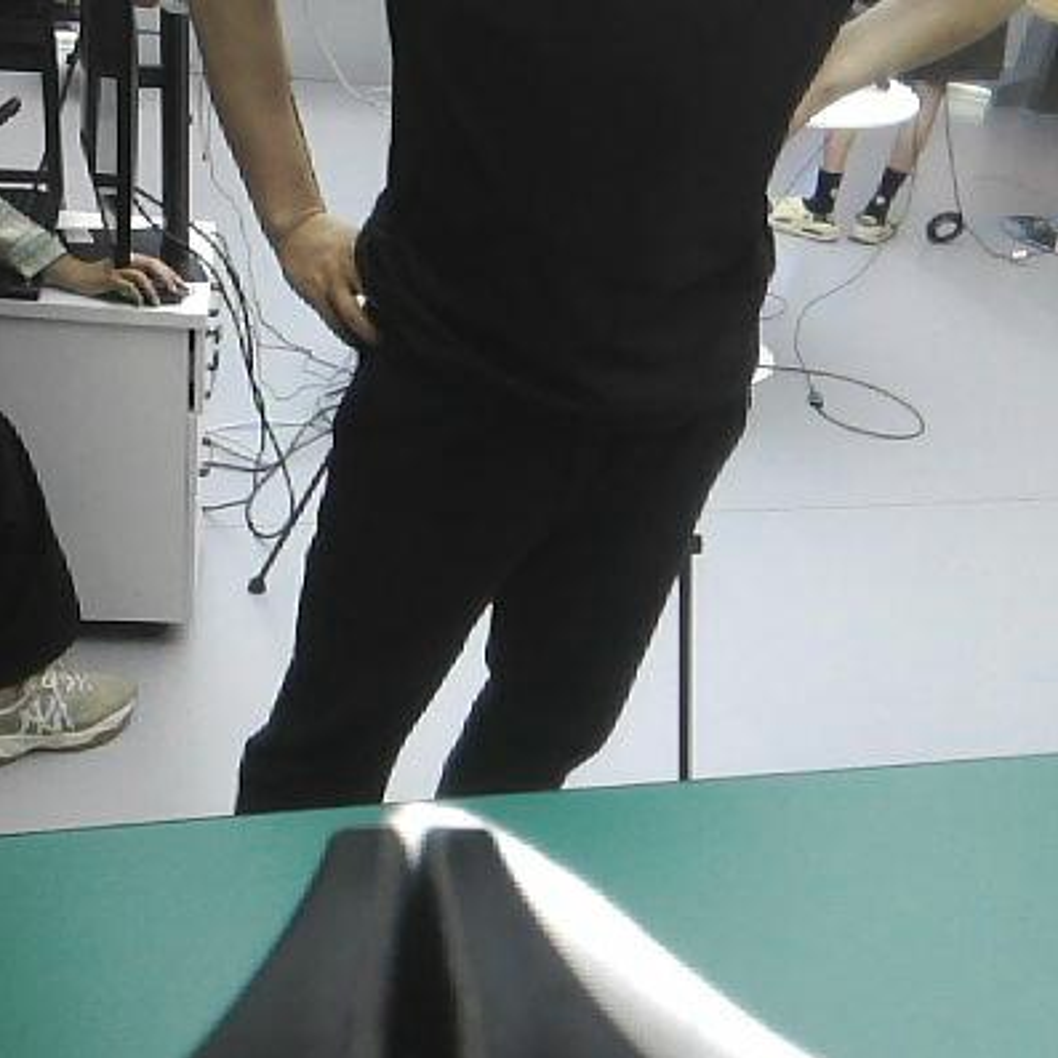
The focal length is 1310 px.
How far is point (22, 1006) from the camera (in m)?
0.674
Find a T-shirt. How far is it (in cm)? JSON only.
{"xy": [566, 241], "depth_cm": 103.3}
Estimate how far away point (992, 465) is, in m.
3.082
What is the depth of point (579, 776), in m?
2.000
